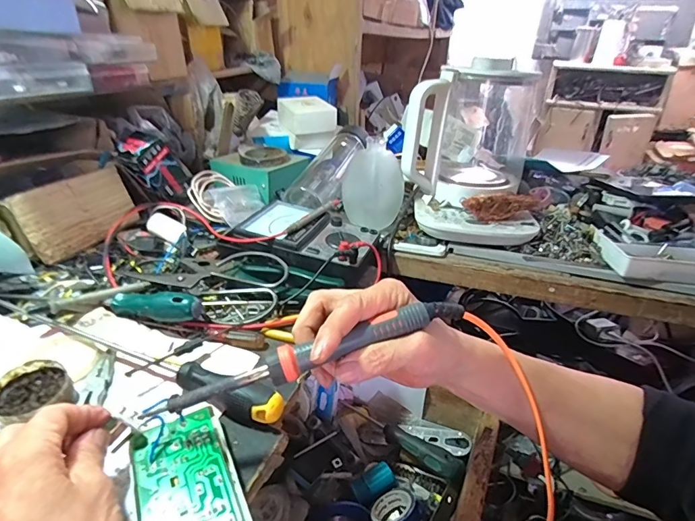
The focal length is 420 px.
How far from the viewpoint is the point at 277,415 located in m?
0.336

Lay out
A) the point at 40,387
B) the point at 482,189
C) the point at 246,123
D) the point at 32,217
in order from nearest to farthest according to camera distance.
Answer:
the point at 40,387 → the point at 32,217 → the point at 482,189 → the point at 246,123

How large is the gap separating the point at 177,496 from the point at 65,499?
7.5 cm

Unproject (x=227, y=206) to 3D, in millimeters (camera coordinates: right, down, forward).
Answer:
(-172, -78, 608)

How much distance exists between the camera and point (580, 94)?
7.999 feet

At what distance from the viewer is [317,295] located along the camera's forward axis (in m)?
0.339

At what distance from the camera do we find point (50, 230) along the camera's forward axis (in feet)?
1.634

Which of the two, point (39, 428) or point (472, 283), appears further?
point (472, 283)

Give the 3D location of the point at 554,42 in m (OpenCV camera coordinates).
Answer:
(1.192, -1.255, 2.433)

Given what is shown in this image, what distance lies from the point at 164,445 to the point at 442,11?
5.853ft

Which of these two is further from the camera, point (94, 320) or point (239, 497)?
point (94, 320)

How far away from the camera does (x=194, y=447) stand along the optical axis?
29.7 centimetres

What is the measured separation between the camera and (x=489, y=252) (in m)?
0.559

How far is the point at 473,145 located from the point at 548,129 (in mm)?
2067

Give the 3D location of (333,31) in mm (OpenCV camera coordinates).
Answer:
(-33, -540, 997)

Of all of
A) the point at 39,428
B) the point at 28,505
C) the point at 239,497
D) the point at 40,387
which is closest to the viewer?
the point at 28,505

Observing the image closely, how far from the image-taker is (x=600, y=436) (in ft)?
1.141

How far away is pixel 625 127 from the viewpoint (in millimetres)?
2410

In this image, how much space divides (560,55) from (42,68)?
8.912 ft

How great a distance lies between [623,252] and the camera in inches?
19.83

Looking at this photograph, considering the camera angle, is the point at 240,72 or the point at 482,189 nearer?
the point at 482,189

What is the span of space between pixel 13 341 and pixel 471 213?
1.772 ft

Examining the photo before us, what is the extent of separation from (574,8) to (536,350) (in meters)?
2.343
